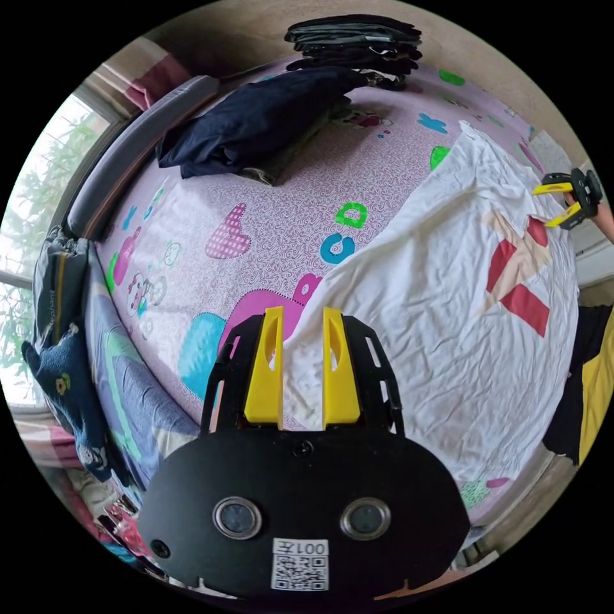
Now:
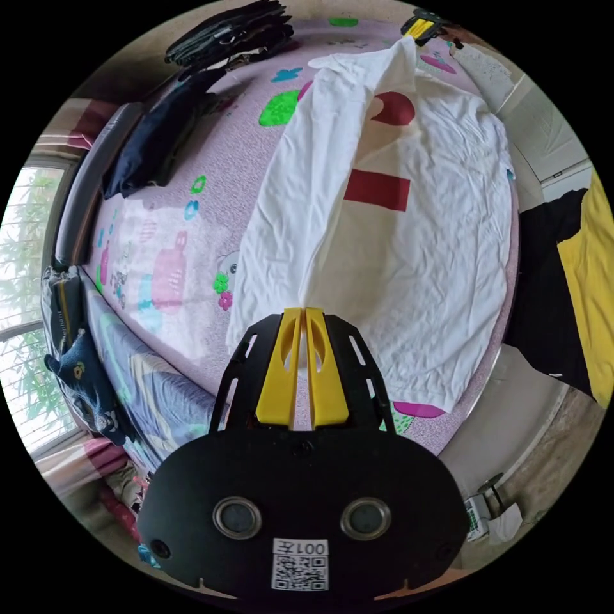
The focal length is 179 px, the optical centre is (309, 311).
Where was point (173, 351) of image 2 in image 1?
hidden
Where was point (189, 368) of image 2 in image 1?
hidden
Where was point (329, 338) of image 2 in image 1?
moved
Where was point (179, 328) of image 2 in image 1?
hidden
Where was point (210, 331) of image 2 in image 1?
hidden
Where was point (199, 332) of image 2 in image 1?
hidden
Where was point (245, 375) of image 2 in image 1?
on the gripper
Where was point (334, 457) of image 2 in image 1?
on the gripper
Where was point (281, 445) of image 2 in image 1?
on the gripper
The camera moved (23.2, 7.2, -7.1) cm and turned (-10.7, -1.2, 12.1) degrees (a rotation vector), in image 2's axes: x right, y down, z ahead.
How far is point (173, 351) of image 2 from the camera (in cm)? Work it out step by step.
Match in image 1: hidden, so can't triangulate
Depth by eye ≈ 29.8 cm
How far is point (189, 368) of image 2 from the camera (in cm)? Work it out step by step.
Match in image 1: hidden, so can't triangulate
Depth by eye ≈ 29.1 cm
